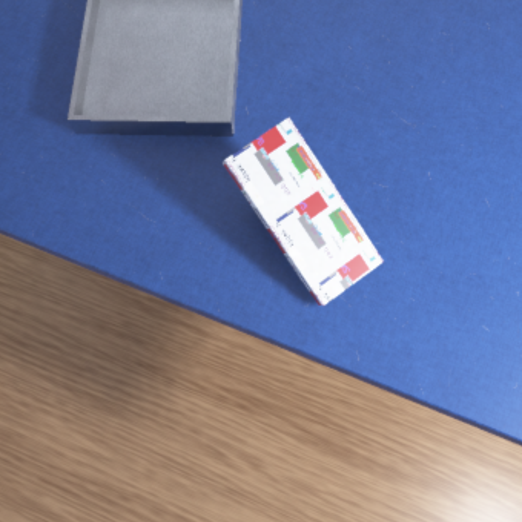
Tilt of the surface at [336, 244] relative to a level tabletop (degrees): 25
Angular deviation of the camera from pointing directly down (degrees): 22
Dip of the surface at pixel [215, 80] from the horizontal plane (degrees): 0
